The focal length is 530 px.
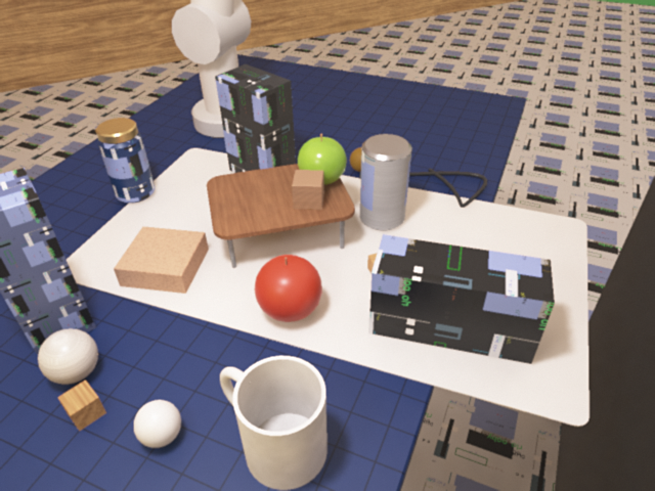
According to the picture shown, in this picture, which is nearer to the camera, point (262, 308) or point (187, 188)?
point (262, 308)

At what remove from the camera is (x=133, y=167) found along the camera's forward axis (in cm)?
77.4

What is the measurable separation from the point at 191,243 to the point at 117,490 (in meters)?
0.308

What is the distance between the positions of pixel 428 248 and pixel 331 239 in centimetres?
19.6

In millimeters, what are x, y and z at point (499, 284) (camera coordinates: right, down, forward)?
(173, 40, 530)

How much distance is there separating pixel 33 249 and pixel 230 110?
14.54 inches

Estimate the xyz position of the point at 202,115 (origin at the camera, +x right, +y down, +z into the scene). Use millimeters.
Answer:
(-230, -239, 968)

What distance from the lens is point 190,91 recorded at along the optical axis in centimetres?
113.2

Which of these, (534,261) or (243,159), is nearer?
(534,261)

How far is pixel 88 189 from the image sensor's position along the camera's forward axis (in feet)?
2.783

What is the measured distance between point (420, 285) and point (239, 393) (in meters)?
0.209

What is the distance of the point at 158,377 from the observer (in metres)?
0.568

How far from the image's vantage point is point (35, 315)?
1.862ft

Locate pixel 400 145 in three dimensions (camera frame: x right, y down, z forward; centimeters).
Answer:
(9.6, -13.1, 69.6)

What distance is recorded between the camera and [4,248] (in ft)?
1.672

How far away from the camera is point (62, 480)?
1.587 feet

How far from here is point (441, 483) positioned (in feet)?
4.125

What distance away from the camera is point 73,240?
0.749m

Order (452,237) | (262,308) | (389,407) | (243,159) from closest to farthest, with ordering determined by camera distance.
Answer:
(389,407), (262,308), (452,237), (243,159)

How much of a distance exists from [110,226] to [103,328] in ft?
0.662

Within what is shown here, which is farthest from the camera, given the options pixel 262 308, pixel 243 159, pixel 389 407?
pixel 243 159

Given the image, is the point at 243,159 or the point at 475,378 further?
the point at 243,159

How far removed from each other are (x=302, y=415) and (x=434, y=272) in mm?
197
